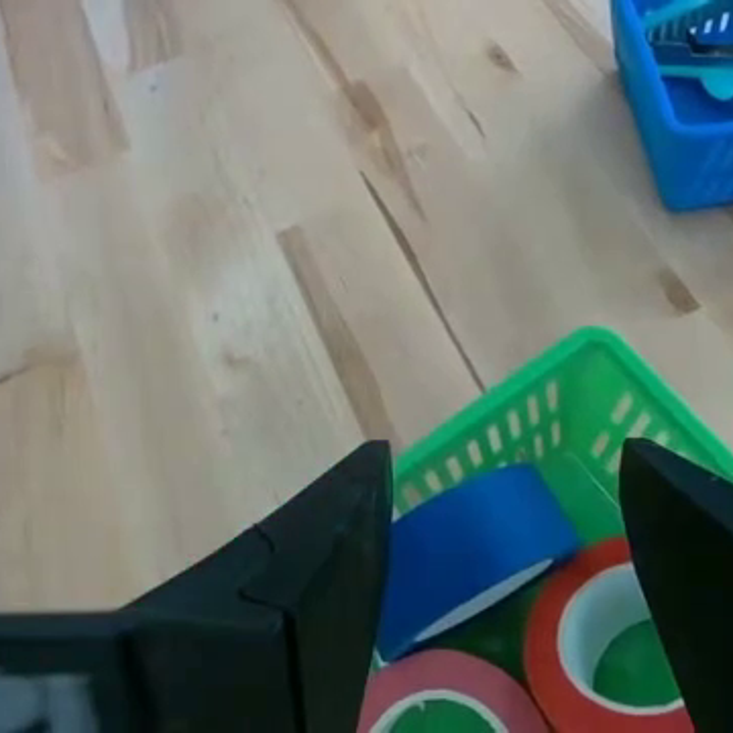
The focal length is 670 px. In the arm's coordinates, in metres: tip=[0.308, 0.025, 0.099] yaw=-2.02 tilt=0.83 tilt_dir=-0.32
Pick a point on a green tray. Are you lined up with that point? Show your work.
Green tray: pixel (575, 387)
Going straight down, the gripper lands at: (535, 544)
Gap right in the image ≈ 0.013 m
Gap up in the image ≈ 0.046 m
Image right, in the arm's axes = (cos(yaw), sin(yaw)) = (cos(-2.02), sin(-2.02)) = (-0.434, -0.901)
Image up, in the arm's axes = (-sin(yaw), cos(yaw)) = (0.901, -0.434)
Move = gap right × image right + gap up × image up = 0.013 × (-0.434, -0.901) + 0.046 × (0.901, -0.434) = (0.036, -0.032) m
Goal = tip + move = (0.308, 0.025) + (0.036, -0.032) = (0.344, -0.007) m
Distance to move = √(0.036² + (-0.032)²) = 0.048 m
Lined up (within 0.02 m)? 0.048 ≥ 0.02, so no
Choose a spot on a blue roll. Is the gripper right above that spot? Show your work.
Blue roll: pixel (473, 532)
Going straight down, the gripper lands at: (535, 544)
Gap right in the image ≈ -0.015 m
Gap up in the image ≈ 0.003 m
Image right, in the arm's axes = (cos(yaw), sin(yaw)) = (cos(-2.02), sin(-2.02)) = (-0.434, -0.901)
Image up, in the arm's axes = (-sin(yaw), cos(yaw)) = (0.901, -0.434)
Move = gap right × image right + gap up × image up = -0.015 × (-0.434, -0.901) + 0.003 × (0.901, -0.434) = (0.009, 0.012) m
Goal = tip + move = (0.308, 0.025) + (0.009, 0.012) = (0.317, 0.037) m
Distance to move = √(0.009² + 0.012²) = 0.015 m
Lined up (within 0.02 m)? 0.015 < 0.02, so yes
